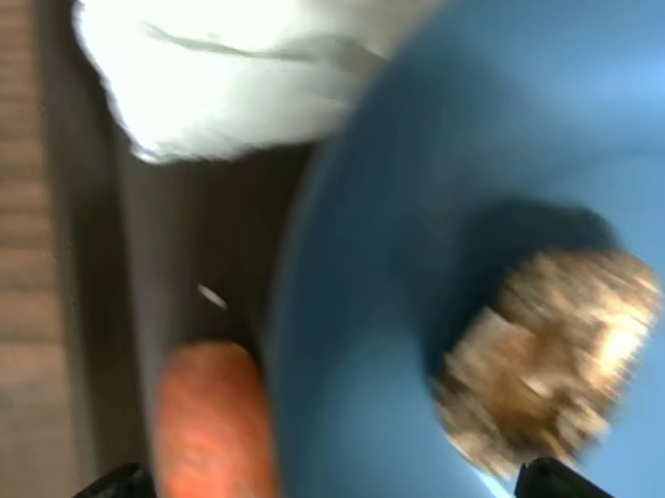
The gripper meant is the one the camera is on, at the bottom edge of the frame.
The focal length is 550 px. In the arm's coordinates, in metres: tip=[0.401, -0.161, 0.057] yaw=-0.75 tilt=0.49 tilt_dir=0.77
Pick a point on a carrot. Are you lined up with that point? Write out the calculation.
Carrot: at (218, 470)
Where the gripper would land: (328, 421)
Error right in the picture ≈ -0.026 m
Error up in the picture ≈ -0.007 m
Picture right, in the arm's axes = (cos(yaw), sin(yaw)) = (cos(-0.75), sin(-0.75)) = (0.732, -0.682)
Picture up, in the arm's axes = (-sin(yaw), cos(yaw)) = (0.682, 0.732)
Move = error right * picture right + error up * picture up = -0.026 * (0.732, -0.682) + (-0.007) * (0.682, 0.732) = (-0.024, 0.013) m
Goal = tip + move = (0.401, -0.161) + (-0.024, 0.013) = (0.377, -0.148) m
Length of the move = sqrt((-0.024)^2 + 0.013^2) = 0.027 m
Lined up (within 0.02 m)? 0.027 >= 0.02, so no
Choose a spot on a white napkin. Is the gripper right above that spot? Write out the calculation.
White napkin: at (236, 68)
Where the gripper would land: (328, 421)
Error right in the picture ≈ -0.026 m
Error up in the picture ≈ 0.096 m
Picture right, in the arm's axes = (cos(yaw), sin(yaw)) = (cos(-0.75), sin(-0.75)) = (0.732, -0.682)
Picture up, in the arm's axes = (-sin(yaw), cos(yaw)) = (0.682, 0.732)
Move = error right * picture right + error up * picture up = -0.026 * (0.732, -0.682) + 0.096 * (0.682, 0.732) = (0.046, 0.088) m
Goal = tip + move = (0.401, -0.161) + (0.046, 0.088) = (0.447, -0.073) m
Length of the move = sqrt(0.046^2 + 0.088^2) = 0.099 m
Lined up (within 0.02 m)? 0.099 >= 0.02, so no
